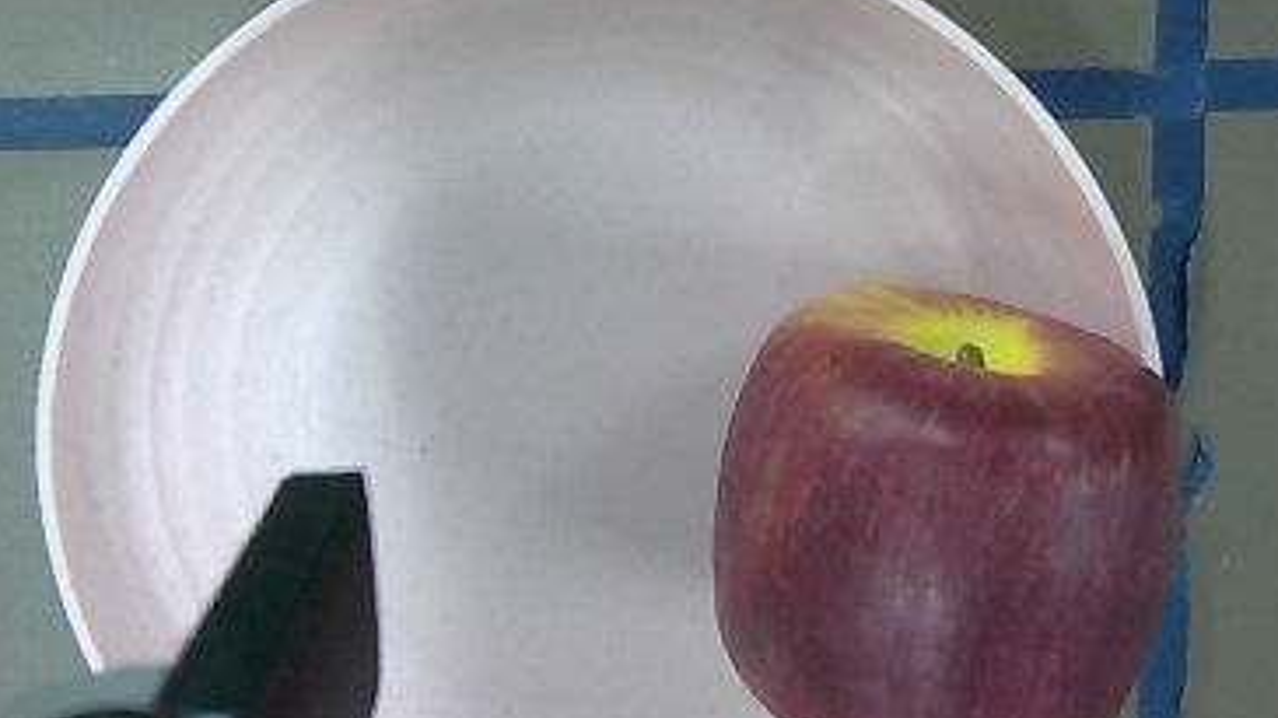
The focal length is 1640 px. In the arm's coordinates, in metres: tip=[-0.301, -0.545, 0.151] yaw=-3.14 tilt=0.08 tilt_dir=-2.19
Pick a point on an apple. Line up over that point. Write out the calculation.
Apple: pixel (950, 467)
Going straight down, the gripper lands at: (785, 222)
Offset right in the image ~ 0.021 m
Offset up in the image ~ -0.023 m
Image right, in the arm's axes = (cos(yaw), sin(yaw)) = (cos(-3.14), sin(-3.14)) = (-1.000, -0.002)
Image up, in the arm's axes = (-sin(yaw), cos(yaw)) = (0.002, -1.000)
Move = offset right * image right + offset up * image up = 0.021 * (-1.000, -0.002) + (-0.023) * (0.002, -1.000) = (-0.021, 0.023) m
Target = tip + move = (-0.301, -0.545) + (-0.021, 0.023) = (-0.322, -0.522) m
Distance to move = sqrt((-0.021)**2 + 0.023**2) = 0.031 m
Lined up already (within 0.02 m)? 0.031 >= 0.02, so no
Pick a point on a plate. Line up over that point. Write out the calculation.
Plate: pixel (470, 229)
Going straight down, the gripper lands at: (785, 222)
Offset right in the image ~ -0.058 m
Offset up in the image ~ -0.001 m
Image right, in the arm's axes = (cos(yaw), sin(yaw)) = (cos(-3.14), sin(-3.14)) = (-1.000, -0.002)
Image up, in the arm's axes = (-sin(yaw), cos(yaw)) = (0.002, -1.000)
Move = offset right * image right + offset up * image up = -0.058 * (-1.000, -0.002) + (-0.001) * (0.002, -1.000) = (0.058, 0.001) m
Target = tip + move = (-0.301, -0.545) + (0.058, 0.001) = (-0.243, -0.544) m
Distance to move = sqrt(0.058**2 + 0.001**2) = 0.058 m
Lined up already (within 0.02 m)? 0.058 >= 0.02, so no
